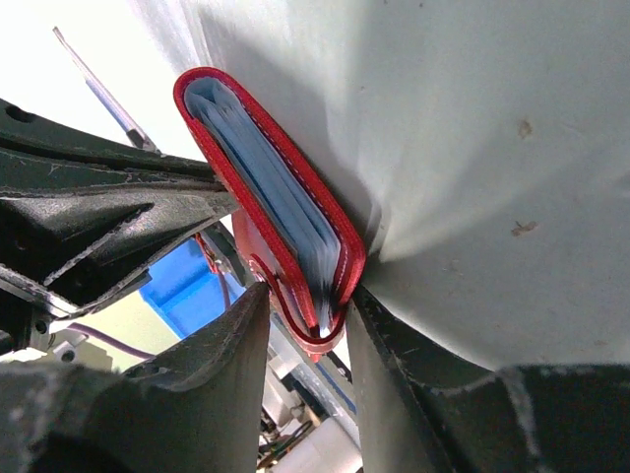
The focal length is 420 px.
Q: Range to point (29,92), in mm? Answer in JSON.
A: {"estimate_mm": 551}
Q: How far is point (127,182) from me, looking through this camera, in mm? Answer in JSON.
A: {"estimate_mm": 147}
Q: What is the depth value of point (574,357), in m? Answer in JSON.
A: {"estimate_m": 0.07}
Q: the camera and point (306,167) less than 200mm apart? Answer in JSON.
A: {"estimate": true}
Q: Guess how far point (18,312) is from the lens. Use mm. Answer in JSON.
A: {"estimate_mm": 156}
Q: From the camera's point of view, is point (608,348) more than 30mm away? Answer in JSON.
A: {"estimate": true}
